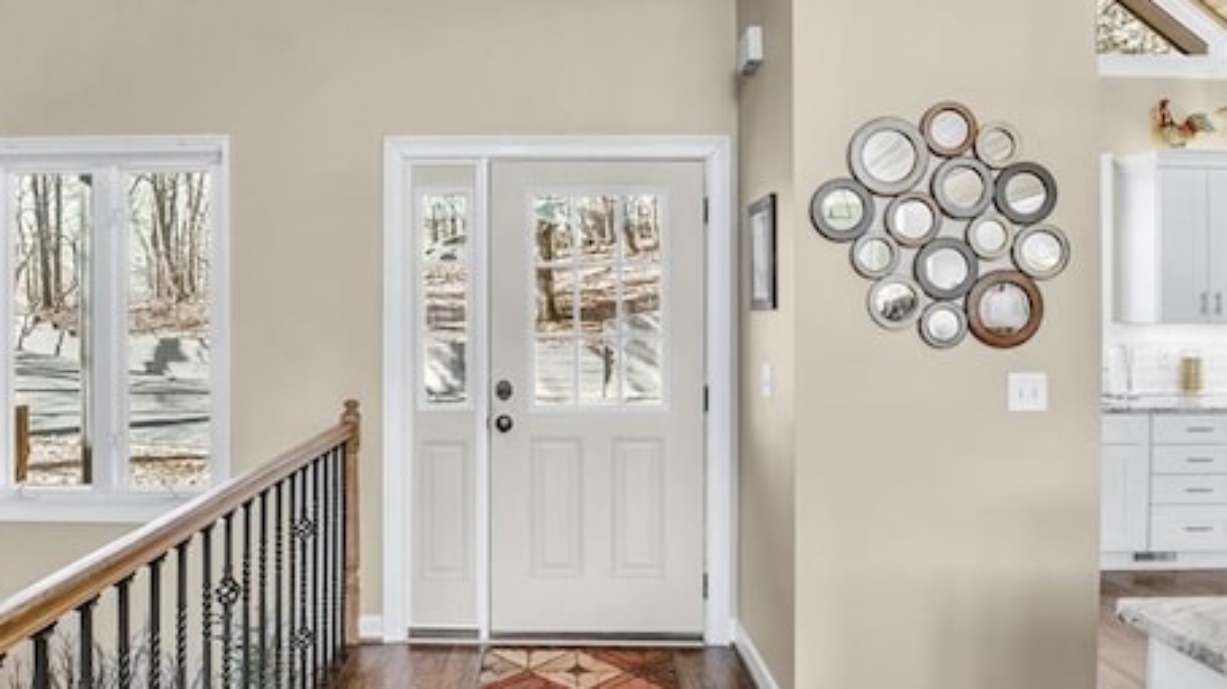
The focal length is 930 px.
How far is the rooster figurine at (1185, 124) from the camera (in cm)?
497.3
